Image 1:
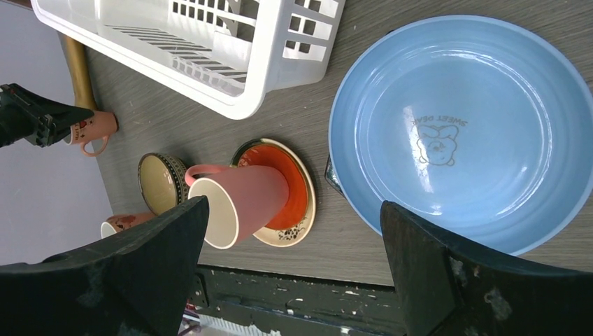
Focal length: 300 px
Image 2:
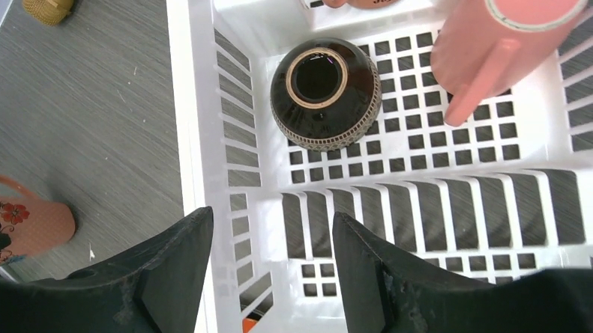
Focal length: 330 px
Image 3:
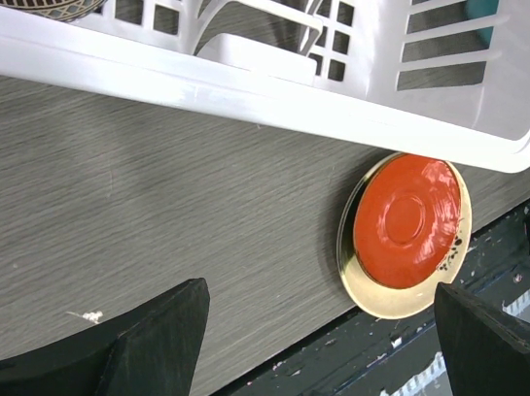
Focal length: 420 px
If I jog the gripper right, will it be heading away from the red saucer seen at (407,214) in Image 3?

No

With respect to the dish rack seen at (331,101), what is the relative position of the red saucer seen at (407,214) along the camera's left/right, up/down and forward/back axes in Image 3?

7 centimeters right, 3 centimeters down and 21 centimeters forward

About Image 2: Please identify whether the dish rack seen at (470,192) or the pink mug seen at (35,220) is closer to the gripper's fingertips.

The dish rack

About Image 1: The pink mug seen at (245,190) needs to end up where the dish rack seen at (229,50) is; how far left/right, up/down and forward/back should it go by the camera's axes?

2 centimeters left, 16 centimeters up and 2 centimeters forward

